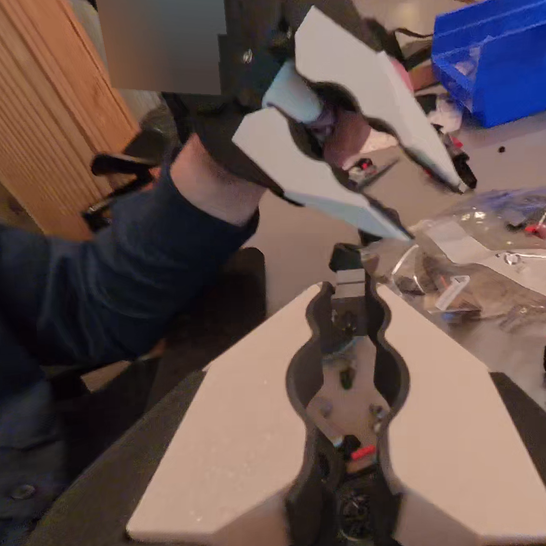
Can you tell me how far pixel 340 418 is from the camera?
0.950 feet

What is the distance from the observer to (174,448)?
7.7 cm

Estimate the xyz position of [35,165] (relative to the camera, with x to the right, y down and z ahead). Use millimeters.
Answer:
(-332, -146, 740)

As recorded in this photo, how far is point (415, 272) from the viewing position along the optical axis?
0.37 m

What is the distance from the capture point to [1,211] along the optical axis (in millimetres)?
2822

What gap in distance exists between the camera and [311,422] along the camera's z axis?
28.0 centimetres

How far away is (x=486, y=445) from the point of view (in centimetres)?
6.8

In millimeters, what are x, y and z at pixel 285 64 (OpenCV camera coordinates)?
(11, -101, 234)

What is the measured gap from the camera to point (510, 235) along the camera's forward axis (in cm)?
33.7

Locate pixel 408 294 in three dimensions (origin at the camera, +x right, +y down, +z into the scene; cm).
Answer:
(12.0, 2.0, 36.0)

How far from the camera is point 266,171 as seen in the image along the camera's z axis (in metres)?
0.22

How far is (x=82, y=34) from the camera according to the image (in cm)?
77.7

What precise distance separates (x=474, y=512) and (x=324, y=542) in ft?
0.61
